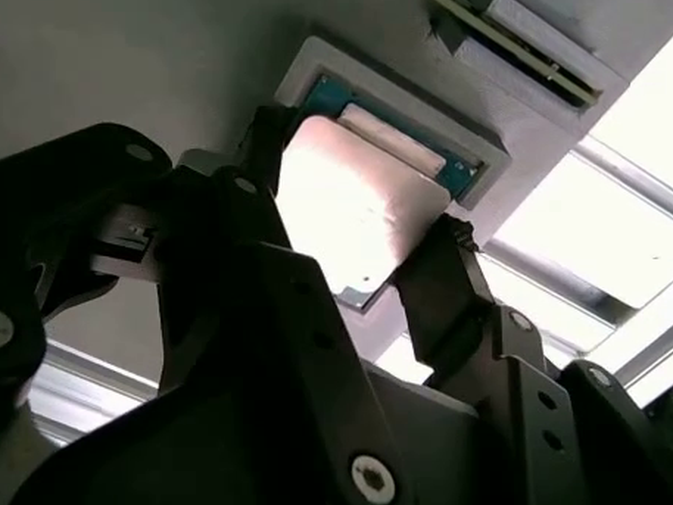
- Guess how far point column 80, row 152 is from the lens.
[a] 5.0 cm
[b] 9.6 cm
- [b]
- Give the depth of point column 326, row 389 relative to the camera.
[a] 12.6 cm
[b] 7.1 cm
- [b]
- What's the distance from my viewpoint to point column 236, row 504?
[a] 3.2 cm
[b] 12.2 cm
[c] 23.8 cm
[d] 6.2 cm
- [d]
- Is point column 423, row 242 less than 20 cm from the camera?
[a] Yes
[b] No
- [a]
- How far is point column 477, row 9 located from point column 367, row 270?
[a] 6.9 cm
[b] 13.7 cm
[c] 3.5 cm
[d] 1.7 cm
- [a]
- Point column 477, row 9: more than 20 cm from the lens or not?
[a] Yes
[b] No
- [b]
